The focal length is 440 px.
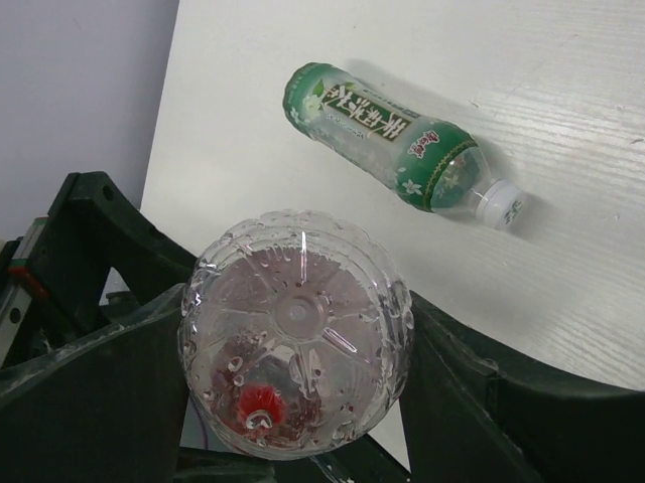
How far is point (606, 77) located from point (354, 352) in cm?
27.2

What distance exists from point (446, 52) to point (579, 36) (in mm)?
94

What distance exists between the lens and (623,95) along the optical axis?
27.2 cm

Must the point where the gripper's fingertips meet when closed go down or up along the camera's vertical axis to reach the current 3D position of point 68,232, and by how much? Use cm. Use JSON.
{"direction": "up", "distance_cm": 2.1}

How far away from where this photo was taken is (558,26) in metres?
0.294

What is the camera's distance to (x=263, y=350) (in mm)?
110

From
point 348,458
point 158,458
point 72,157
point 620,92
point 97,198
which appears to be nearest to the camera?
point 158,458

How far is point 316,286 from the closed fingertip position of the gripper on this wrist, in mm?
40

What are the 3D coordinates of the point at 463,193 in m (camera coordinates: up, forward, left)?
(0.032, 0.296, -0.094)

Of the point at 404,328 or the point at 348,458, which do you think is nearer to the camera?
the point at 404,328

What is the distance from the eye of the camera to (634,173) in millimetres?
269

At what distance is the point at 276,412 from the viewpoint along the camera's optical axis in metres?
0.107

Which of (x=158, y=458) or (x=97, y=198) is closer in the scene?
(x=158, y=458)

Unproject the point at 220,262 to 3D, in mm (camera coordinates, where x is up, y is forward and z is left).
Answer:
(-5, 114, 27)

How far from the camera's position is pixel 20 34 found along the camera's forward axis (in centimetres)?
54.2

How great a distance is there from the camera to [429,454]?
103 mm

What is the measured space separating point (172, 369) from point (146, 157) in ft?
2.243

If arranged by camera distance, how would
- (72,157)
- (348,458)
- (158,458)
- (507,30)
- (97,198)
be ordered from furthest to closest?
(72,157), (348,458), (507,30), (97,198), (158,458)

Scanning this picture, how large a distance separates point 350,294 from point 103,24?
667mm

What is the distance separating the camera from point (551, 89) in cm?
29.8

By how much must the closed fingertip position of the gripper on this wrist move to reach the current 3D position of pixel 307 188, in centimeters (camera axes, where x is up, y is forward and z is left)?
(7.3, 30.7, 0.6)

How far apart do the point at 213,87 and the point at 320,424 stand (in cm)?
54.7

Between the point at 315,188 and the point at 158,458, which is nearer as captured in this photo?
the point at 158,458

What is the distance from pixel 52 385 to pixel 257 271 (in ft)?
0.187

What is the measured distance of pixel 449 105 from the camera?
34.8 cm

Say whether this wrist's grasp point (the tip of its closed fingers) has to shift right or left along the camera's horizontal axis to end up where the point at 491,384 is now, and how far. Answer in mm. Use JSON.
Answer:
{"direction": "right", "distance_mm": 37}

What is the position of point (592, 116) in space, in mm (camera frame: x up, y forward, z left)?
(80, 283, -172)
